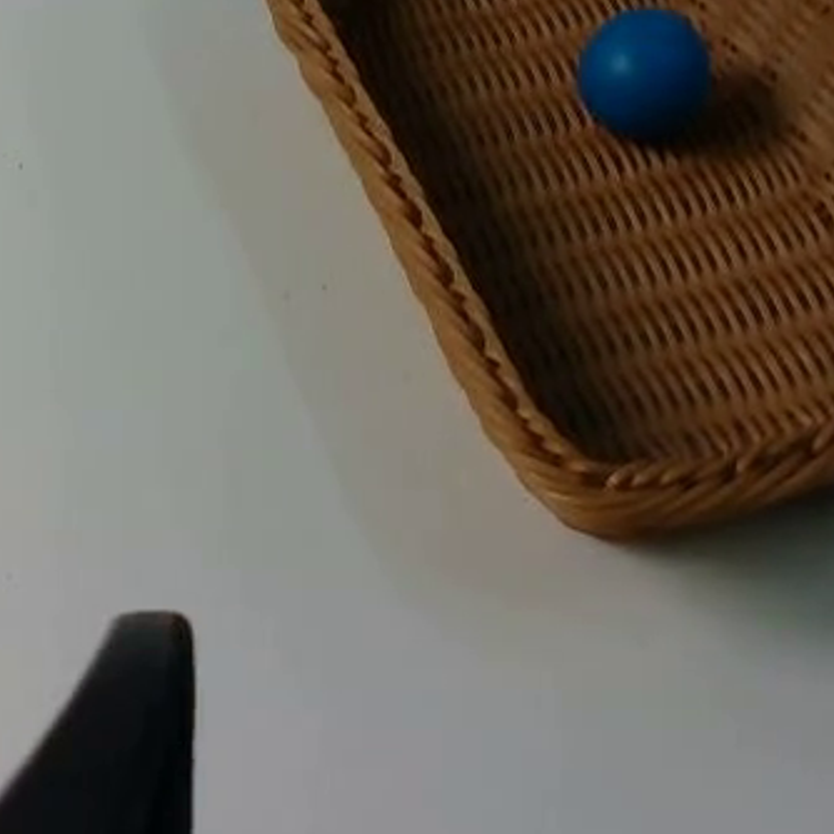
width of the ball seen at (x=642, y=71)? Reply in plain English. About 1.7 in across.
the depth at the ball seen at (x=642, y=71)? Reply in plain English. About 20.3 in from the camera.
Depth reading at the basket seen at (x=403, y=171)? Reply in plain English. About 18.0 in from the camera.
